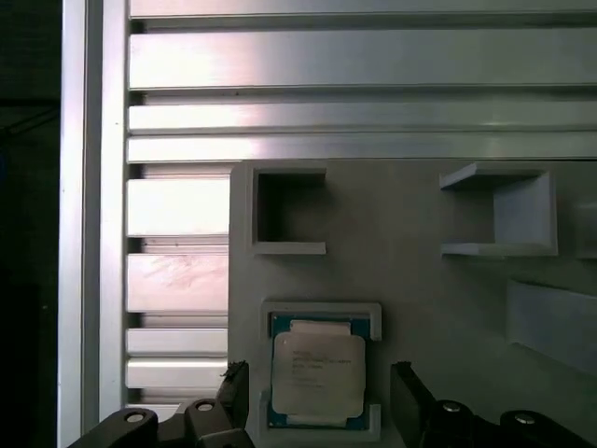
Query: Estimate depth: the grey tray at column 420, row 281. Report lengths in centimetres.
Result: 18.7cm
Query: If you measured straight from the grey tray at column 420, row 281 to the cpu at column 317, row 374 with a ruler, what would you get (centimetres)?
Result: 6.9cm
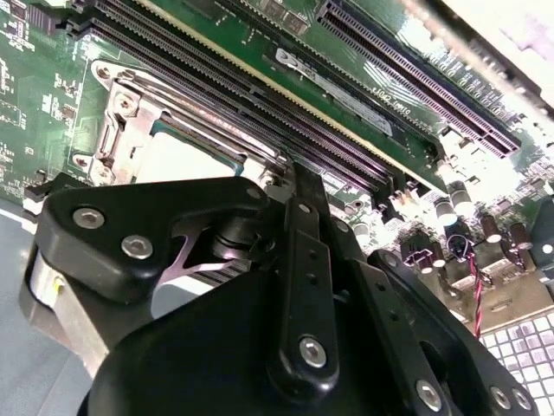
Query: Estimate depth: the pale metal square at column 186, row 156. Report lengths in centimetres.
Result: 15.1cm
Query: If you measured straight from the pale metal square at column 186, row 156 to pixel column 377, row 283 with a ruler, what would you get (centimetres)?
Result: 9.9cm
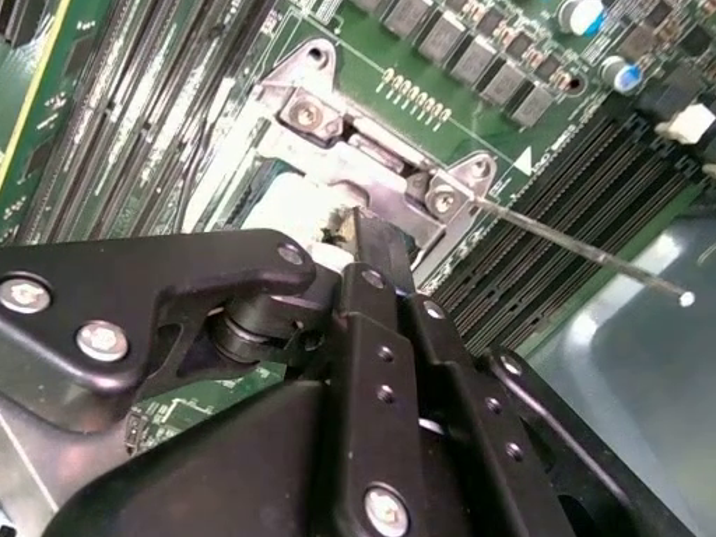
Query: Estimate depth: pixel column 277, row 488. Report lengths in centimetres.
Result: 6.6cm
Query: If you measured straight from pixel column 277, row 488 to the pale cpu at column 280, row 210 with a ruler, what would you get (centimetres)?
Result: 10.2cm
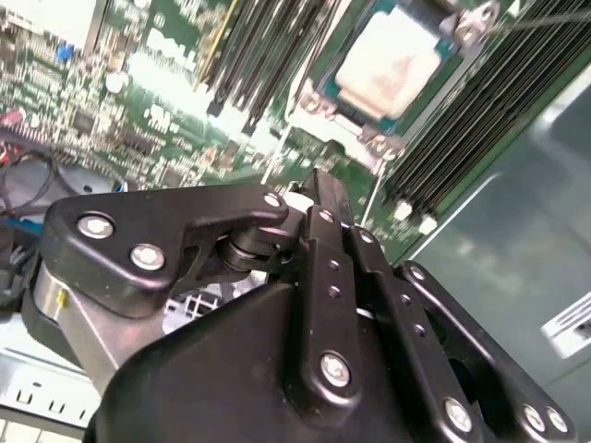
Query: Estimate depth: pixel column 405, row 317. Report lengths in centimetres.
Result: 8.7cm
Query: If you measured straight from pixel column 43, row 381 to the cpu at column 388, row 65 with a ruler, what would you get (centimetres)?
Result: 26.2cm
